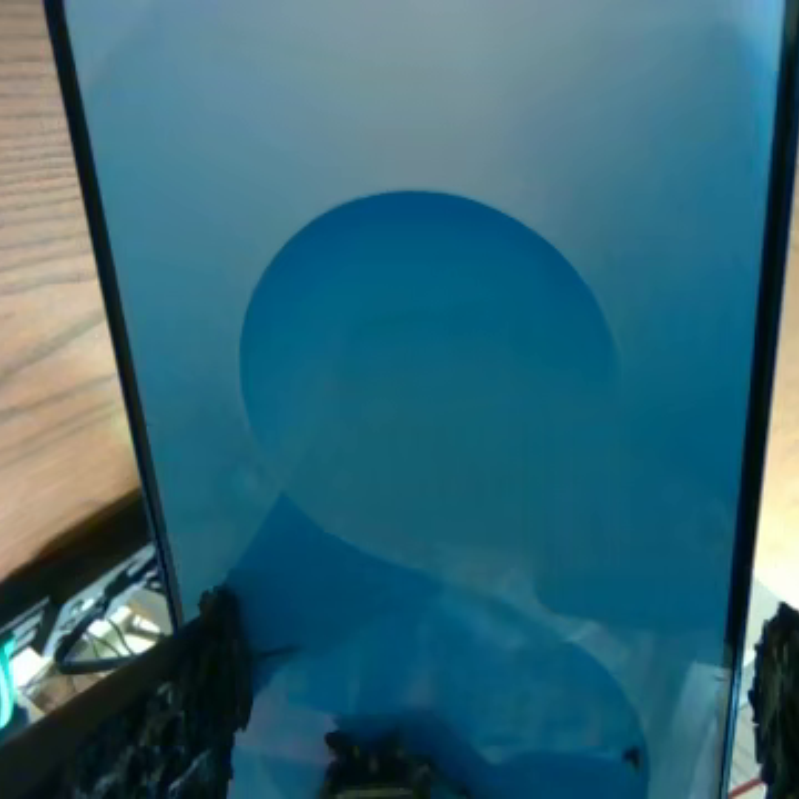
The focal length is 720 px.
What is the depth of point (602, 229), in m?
0.07
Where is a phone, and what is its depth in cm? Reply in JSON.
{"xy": [440, 198], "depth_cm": 7.5}
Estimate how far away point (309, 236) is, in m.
0.08
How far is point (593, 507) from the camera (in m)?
0.08
